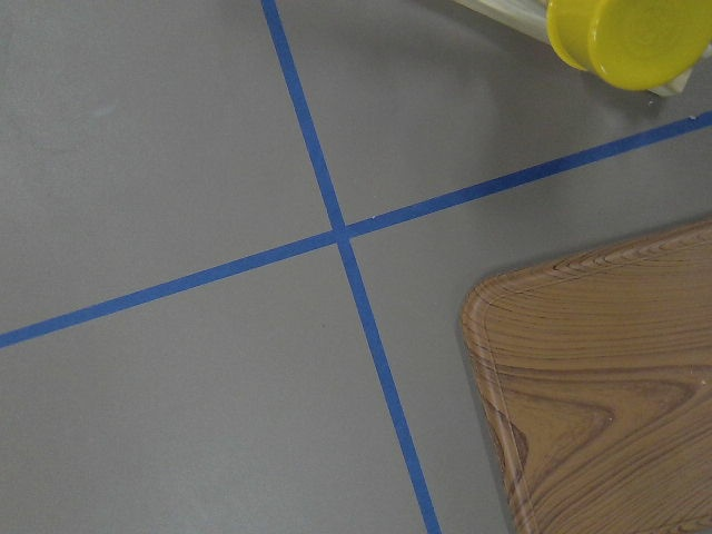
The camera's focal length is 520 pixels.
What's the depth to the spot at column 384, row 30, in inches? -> It's about 14.8 in away.
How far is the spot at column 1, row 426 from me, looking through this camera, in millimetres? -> Estimated at 407 mm.
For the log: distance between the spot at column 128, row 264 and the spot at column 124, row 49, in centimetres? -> approx 16.1 cm
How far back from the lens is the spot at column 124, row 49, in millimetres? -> Around 386 mm.
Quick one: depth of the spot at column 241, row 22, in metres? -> Estimated at 0.380 m.
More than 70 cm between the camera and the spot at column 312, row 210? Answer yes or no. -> no
